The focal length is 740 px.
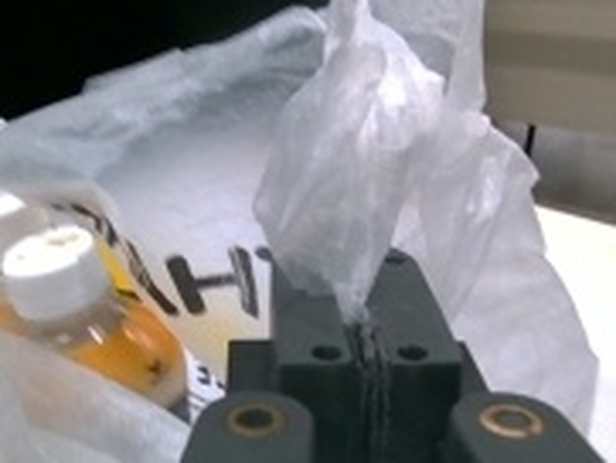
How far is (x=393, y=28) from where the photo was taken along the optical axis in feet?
0.413

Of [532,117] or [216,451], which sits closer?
[216,451]

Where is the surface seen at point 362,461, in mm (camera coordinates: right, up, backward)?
(6, -26, -82)

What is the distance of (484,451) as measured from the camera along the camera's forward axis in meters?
0.066

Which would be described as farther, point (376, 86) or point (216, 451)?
point (376, 86)

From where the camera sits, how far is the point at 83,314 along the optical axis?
0.722 ft

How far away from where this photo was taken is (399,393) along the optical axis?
0.259 feet

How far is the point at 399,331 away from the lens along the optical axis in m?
0.087

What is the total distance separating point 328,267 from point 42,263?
13.9 centimetres

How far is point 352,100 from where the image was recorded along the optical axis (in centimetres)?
10.9

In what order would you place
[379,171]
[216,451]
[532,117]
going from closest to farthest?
1. [216,451]
2. [379,171]
3. [532,117]

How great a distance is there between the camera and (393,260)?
115 millimetres

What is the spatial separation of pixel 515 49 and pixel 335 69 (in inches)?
63.42

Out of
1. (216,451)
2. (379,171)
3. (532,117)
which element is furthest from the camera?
(532,117)

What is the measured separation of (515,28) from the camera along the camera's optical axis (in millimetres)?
1603

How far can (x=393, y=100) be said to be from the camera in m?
0.108

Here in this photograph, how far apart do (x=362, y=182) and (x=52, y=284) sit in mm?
139

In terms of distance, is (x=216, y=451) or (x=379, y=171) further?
(x=379, y=171)

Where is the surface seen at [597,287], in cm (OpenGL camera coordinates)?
(16.7, -3.3, -43.6)

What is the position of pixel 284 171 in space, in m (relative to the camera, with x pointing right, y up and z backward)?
(-0.004, 0.009, -0.115)

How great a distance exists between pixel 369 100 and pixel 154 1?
1620 mm

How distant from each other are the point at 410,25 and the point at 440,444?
2.96 inches

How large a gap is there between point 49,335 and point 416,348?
0.164 metres
